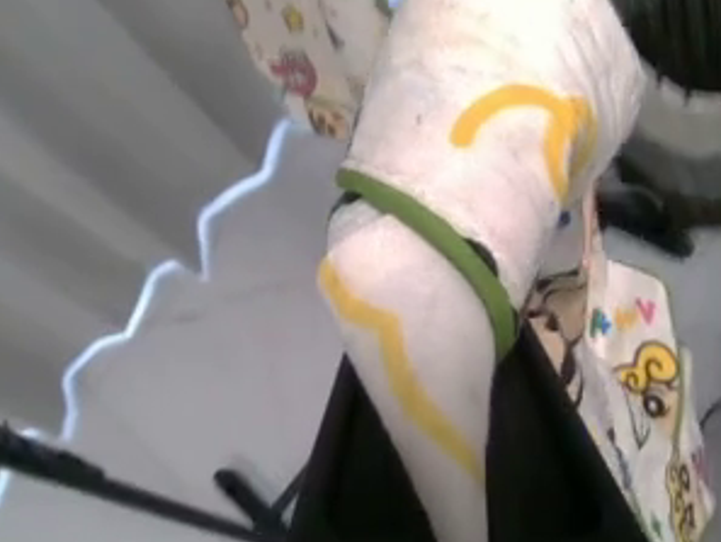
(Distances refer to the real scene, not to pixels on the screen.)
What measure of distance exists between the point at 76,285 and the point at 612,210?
971 mm

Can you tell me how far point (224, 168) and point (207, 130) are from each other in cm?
10.1

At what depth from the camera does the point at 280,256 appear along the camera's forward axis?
1531mm

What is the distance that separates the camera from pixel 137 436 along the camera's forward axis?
147.0 centimetres

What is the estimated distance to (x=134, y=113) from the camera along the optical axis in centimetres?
140.8

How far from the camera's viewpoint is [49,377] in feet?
5.031

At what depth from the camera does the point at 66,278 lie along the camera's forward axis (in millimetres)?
1462

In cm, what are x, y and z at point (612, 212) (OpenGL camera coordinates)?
(39.9, 8.9, -123.9)

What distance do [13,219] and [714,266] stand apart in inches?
44.71

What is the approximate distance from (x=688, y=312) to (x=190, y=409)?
0.871m

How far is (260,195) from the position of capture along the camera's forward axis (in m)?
1.628

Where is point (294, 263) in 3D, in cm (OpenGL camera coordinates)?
(-12.2, 1.0, -150.7)

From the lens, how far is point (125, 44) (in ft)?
4.358

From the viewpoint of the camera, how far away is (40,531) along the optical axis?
1.453 m

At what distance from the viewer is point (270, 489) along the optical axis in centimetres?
129.8

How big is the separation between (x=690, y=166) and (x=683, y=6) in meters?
0.403

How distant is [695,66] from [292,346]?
817 millimetres

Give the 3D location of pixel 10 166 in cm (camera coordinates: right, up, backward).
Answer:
(-57.0, 16.9, -129.6)
